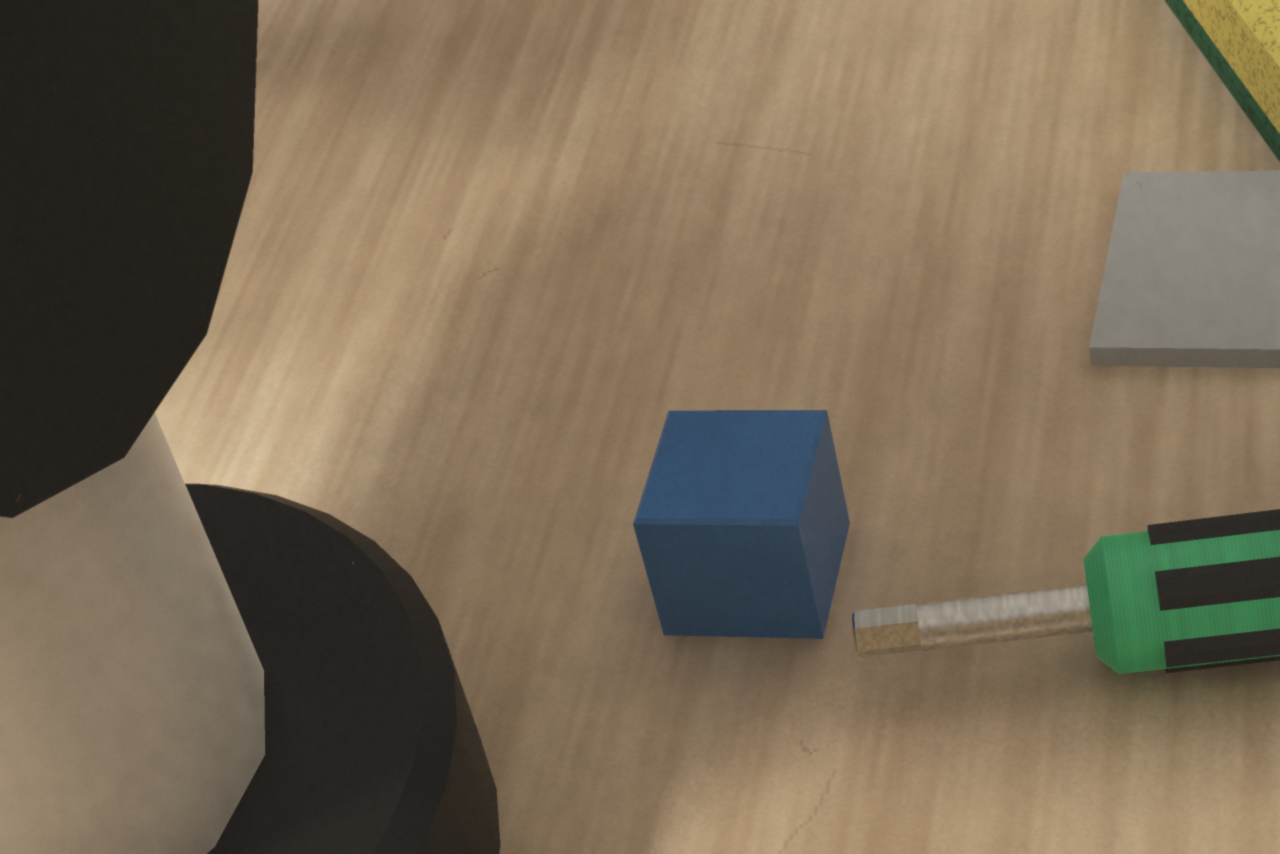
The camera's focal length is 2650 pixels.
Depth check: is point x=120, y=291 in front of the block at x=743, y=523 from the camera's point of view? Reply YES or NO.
YES.
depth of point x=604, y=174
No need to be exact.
About 531 mm from the camera.
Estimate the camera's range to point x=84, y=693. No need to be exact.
The depth is 339 mm.
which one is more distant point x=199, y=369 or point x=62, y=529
That would be point x=199, y=369.
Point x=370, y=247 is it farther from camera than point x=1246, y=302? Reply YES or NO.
YES.
